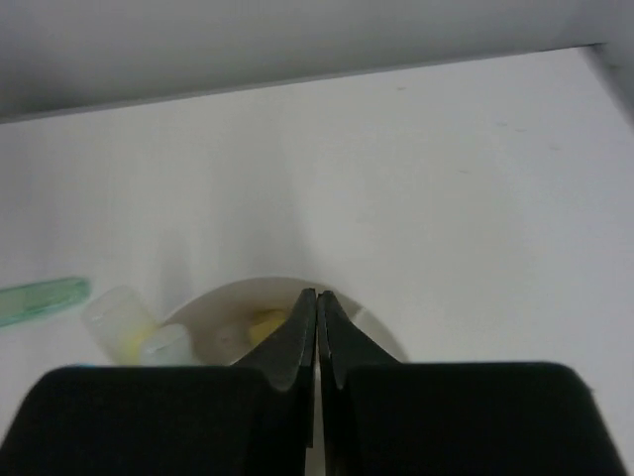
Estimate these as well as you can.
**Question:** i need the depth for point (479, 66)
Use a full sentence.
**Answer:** From the viewpoint of this photo, point (479, 66) is 16.0 in away.

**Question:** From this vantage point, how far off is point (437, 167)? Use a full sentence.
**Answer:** The z-distance from the camera to point (437, 167) is 13.8 in.

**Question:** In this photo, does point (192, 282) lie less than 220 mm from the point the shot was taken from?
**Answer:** No

